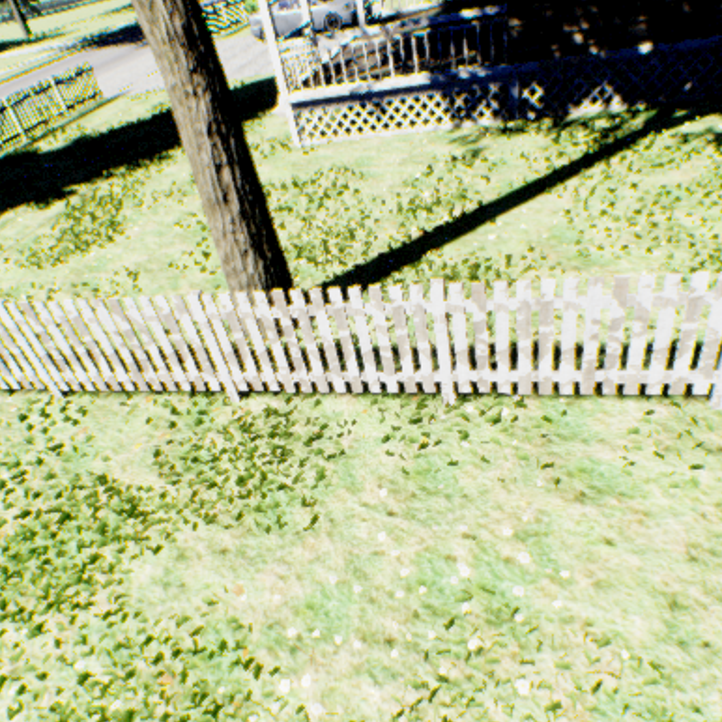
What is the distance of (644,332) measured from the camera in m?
5.23

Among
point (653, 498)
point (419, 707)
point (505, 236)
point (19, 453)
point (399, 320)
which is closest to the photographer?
point (419, 707)

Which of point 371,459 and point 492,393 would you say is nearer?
point 371,459

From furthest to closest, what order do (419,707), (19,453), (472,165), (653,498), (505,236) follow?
(472,165) > (505,236) > (19,453) > (653,498) > (419,707)

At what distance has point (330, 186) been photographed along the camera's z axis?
1240cm

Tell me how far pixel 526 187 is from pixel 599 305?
579cm

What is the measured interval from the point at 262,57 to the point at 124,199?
1518 cm

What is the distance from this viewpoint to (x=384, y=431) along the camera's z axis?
20.0 feet

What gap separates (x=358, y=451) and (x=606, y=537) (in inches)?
96.0

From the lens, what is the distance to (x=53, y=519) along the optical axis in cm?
587

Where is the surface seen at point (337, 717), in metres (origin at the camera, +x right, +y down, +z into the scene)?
(-0.16, 2.42, 3.76)

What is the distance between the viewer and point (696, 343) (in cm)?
633

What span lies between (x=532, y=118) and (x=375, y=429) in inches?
392

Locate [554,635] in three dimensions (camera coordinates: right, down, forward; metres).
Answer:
(1.37, 1.94, 3.97)

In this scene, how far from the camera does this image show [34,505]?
20.1 ft

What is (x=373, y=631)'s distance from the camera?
13.9 feet

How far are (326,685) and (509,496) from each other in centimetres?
220

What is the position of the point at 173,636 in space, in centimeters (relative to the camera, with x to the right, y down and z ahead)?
(-149, 220, 451)

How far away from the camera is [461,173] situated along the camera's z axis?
459 inches

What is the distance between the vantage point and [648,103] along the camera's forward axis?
12769 mm

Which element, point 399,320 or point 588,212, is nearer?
point 399,320

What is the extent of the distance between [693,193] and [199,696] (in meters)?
9.26

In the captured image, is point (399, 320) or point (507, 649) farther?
point (399, 320)
